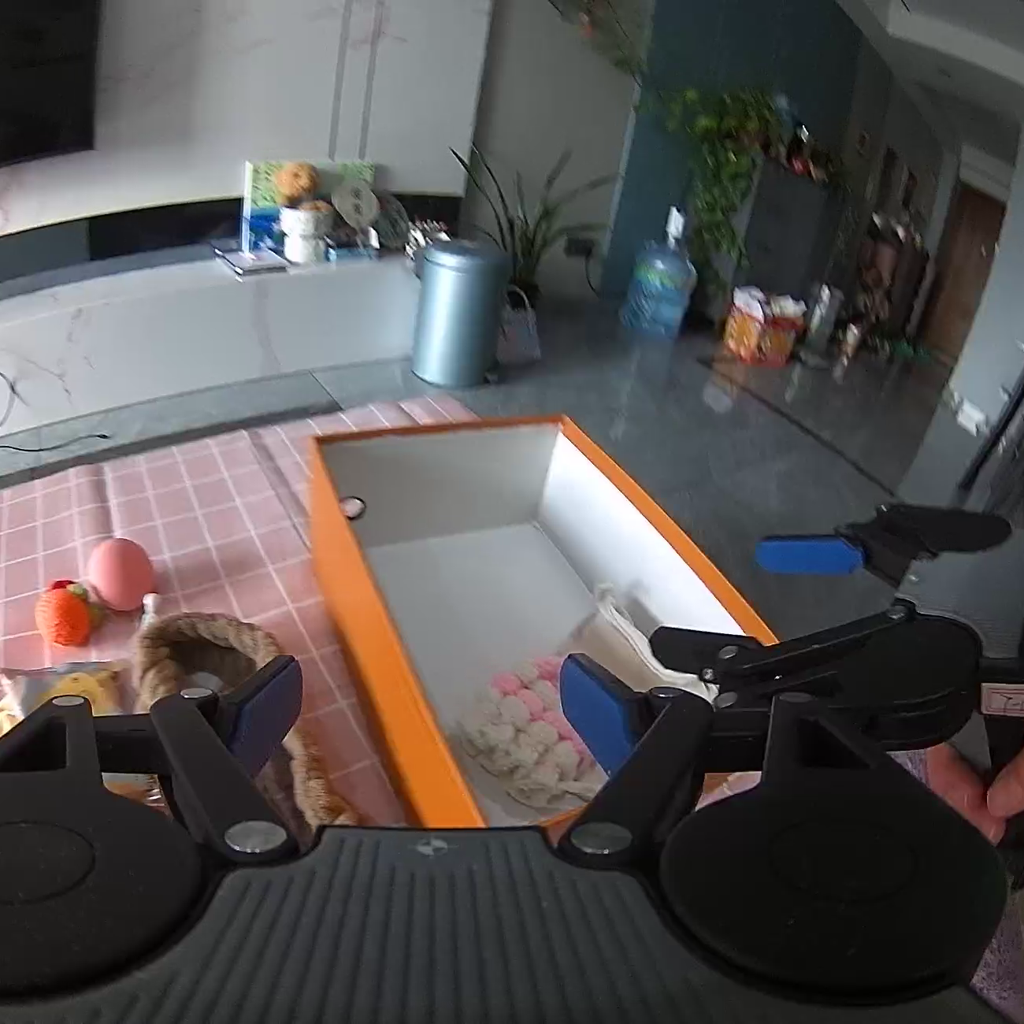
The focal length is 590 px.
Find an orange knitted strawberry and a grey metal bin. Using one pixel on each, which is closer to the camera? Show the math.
Orange knitted strawberry: pixel (65, 615), depth ≈ 35.0 cm
Grey metal bin: pixel (455, 313), depth ≈ 152.5 cm
Depths: 35.0 < 152.5
Answer: orange knitted strawberry
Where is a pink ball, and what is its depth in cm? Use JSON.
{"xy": [119, 573], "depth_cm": 37.8}
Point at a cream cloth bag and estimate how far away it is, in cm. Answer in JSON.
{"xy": [625, 628], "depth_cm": 37.9}
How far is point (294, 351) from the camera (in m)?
1.58
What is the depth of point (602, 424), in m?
1.60
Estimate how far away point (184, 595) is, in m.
0.42
